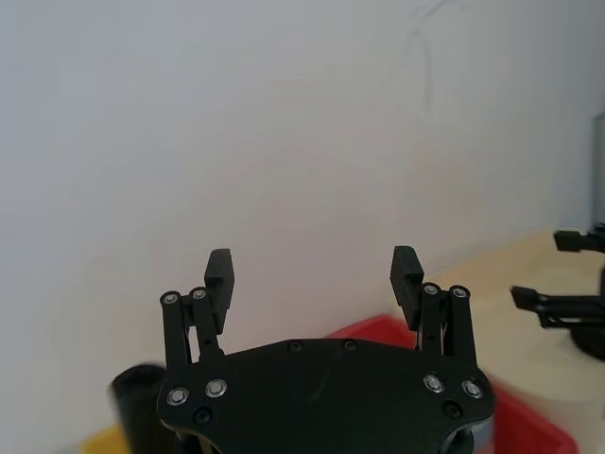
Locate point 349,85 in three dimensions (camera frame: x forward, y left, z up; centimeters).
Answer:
(47.6, -6.1, 18.3)

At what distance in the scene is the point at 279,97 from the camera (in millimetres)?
440

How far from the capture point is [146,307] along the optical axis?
0.429m

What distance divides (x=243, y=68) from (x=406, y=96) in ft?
0.774

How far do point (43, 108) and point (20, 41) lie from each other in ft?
0.186

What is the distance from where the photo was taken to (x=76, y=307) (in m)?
0.398

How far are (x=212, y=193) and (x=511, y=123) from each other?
52.5 cm

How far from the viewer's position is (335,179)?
49.2 centimetres

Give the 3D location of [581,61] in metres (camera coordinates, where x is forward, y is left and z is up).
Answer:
(0.667, -0.507, 0.303)

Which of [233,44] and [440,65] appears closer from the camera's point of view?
[233,44]

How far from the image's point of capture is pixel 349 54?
0.466 m

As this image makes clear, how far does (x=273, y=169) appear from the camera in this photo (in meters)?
0.452

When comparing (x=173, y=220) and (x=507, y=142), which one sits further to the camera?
(x=507, y=142)

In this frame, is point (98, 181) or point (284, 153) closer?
point (98, 181)

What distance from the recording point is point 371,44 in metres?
0.476

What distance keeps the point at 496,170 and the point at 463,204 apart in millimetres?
93

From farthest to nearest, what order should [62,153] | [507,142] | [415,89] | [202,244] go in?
[507,142], [415,89], [202,244], [62,153]

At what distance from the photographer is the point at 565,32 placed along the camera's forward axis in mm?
631

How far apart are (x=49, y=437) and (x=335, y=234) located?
405mm

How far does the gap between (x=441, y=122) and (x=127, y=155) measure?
43.5 cm

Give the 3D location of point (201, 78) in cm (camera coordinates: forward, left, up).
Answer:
(40.0, 10.8, 16.1)

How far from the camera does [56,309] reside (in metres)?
0.390

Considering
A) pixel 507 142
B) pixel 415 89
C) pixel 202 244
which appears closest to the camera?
pixel 202 244
